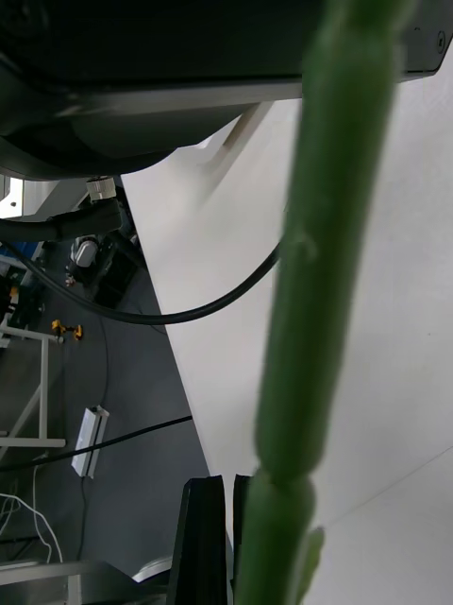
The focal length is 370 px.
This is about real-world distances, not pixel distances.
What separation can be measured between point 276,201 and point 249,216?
0.147 feet

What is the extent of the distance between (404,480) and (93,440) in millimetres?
2320

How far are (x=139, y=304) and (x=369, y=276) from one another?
2.150 meters

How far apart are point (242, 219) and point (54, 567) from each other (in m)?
0.427

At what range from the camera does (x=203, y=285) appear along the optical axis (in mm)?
498

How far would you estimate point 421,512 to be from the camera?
0.773 feet

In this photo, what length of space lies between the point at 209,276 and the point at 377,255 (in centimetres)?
23.3

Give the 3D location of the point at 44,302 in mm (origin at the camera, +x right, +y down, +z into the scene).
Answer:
(-2030, -9, 4244)

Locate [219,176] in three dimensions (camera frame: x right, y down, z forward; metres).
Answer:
(-0.003, -0.185, 0.538)

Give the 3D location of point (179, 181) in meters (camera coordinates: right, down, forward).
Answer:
(-0.072, -0.209, 0.636)

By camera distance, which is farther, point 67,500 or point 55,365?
point 55,365

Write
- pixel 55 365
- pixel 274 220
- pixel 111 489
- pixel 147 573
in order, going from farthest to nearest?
pixel 55 365 > pixel 111 489 > pixel 147 573 > pixel 274 220

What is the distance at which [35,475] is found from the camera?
2.996 meters

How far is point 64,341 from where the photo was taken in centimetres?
332.7

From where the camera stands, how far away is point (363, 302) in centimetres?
30.6

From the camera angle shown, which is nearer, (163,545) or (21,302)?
(163,545)

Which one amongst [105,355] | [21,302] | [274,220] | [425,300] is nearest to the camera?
[425,300]

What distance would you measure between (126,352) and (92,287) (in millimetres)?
556

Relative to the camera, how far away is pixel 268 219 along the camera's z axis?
16.83 inches

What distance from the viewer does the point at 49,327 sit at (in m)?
3.774

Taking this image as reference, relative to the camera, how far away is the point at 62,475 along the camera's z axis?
8.548 feet

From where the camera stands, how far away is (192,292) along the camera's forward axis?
515mm
